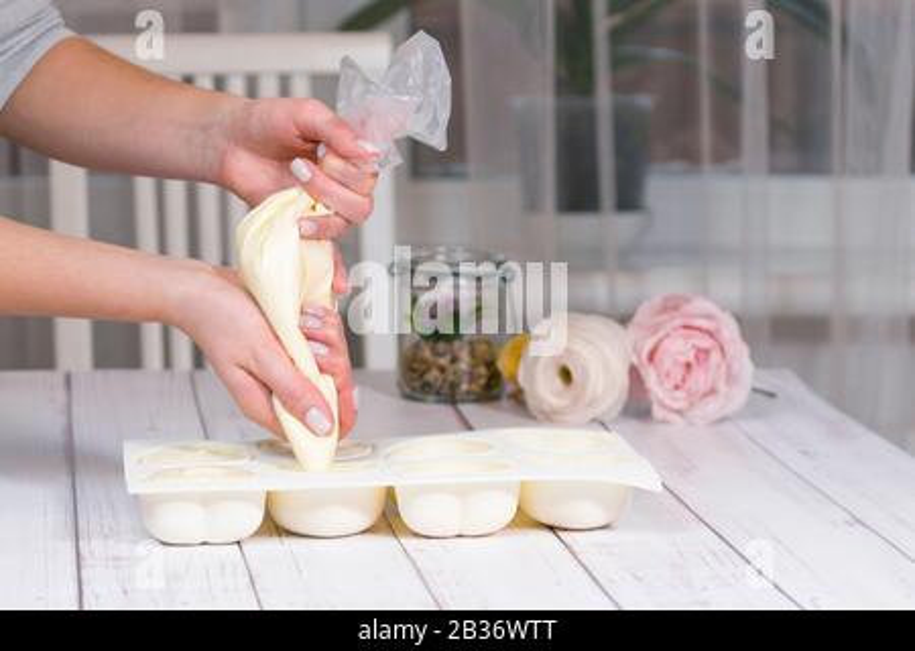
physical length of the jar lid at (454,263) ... 0.3 feet
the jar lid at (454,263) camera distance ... 6.6 feet
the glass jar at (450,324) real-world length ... 0.4 feet
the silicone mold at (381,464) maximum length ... 1.0 feet
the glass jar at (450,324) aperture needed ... 0.2 feet
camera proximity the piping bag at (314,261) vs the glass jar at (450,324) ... the piping bag
